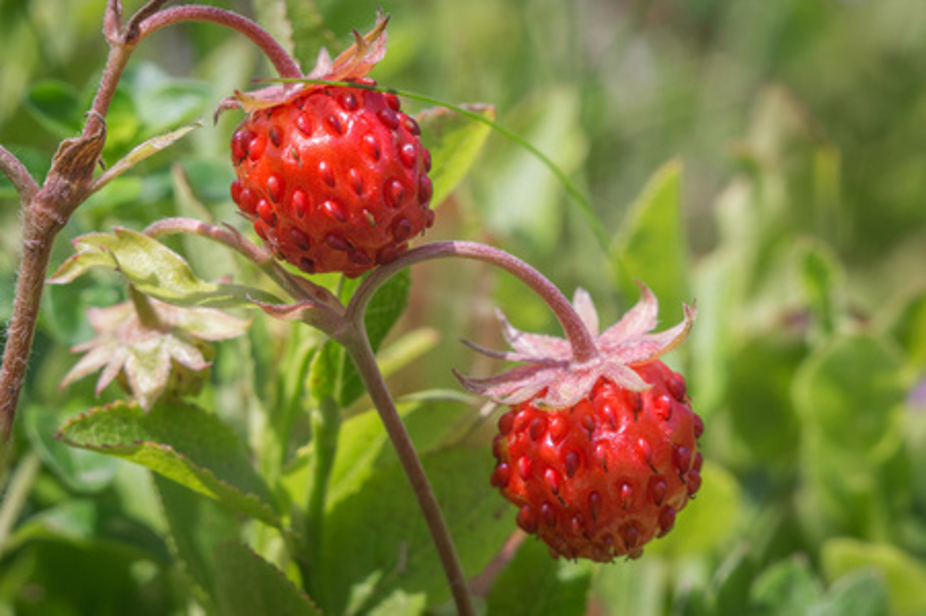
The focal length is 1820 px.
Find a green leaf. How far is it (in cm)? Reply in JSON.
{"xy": [155, 272], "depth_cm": 11.5}
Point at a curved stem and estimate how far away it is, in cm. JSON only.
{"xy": [495, 259], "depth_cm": 11.5}
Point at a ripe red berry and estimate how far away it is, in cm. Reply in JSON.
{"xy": [333, 167], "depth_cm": 11.3}
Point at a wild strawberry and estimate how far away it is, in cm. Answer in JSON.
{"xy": [596, 436], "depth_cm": 12.0}
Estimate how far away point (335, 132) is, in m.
0.11
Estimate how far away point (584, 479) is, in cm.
12.0
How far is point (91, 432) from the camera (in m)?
0.12
